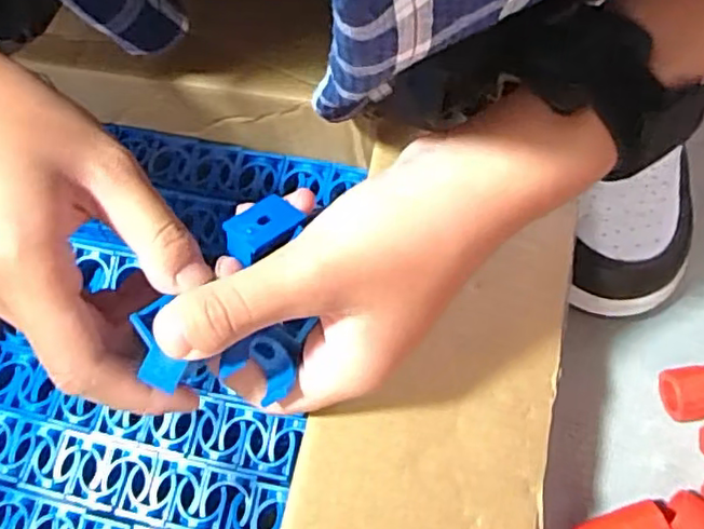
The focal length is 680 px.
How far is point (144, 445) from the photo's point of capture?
1.076 ft

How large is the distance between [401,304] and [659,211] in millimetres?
189

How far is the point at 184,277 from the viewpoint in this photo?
0.224 metres

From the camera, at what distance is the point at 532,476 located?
277mm

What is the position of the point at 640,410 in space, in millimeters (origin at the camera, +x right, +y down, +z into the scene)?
(144, 73, 345)

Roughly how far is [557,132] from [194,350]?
0.416 ft

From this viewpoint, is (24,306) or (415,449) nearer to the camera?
(24,306)

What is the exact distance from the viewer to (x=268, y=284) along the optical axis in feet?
0.661

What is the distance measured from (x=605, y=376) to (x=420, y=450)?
13.4 cm

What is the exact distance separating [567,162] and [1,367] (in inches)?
11.79

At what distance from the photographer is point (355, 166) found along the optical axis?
35.5cm

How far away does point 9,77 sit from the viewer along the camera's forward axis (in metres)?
0.218

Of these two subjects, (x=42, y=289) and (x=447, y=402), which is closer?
(x=42, y=289)

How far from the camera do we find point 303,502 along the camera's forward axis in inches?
9.85

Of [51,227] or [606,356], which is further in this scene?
[606,356]

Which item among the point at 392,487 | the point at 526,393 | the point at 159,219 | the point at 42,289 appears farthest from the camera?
the point at 526,393

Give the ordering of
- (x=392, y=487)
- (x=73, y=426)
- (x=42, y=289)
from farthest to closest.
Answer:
1. (x=73, y=426)
2. (x=392, y=487)
3. (x=42, y=289)

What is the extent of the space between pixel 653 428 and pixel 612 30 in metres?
0.211

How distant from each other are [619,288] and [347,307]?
0.620 feet

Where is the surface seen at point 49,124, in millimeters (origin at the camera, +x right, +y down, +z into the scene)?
(-98, -45, 216)

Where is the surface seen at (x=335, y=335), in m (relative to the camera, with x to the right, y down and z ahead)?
(-0.006, 0.023, 0.223)

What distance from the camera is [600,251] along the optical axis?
1.095ft

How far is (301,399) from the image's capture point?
237 millimetres
